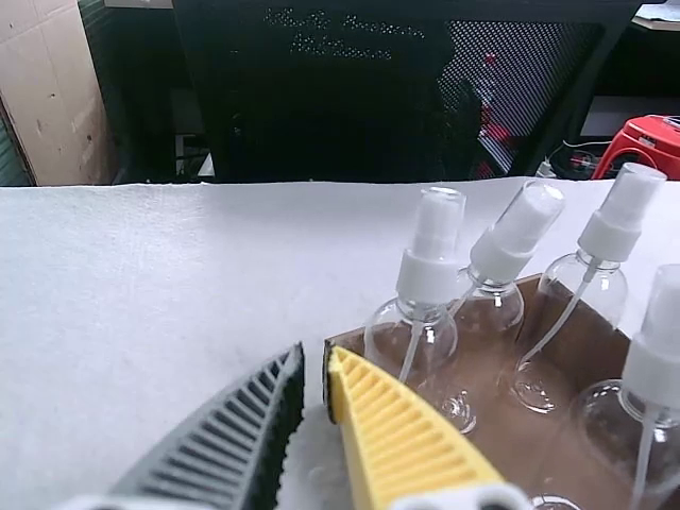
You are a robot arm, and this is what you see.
1. What's the depth of the point at (x=80, y=242) in this frame, in mm? A rough figure will do.
From the lens, the point at (x=80, y=242) is about 414 mm away.
2. What's the depth of the point at (x=408, y=278) in this frame, in mm? A rough figure will do.
From the lens, the point at (x=408, y=278) is about 192 mm away.
3. What's the depth of the point at (x=23, y=316) in this frame, in mm? A rough figure will do.
From the lens, the point at (x=23, y=316) is about 343 mm away.
